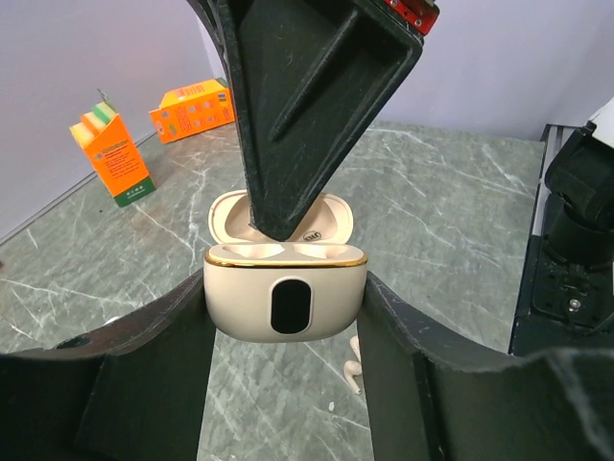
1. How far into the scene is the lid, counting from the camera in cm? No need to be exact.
15 centimetres.
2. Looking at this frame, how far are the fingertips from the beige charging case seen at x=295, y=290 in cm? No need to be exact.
4 centimetres.
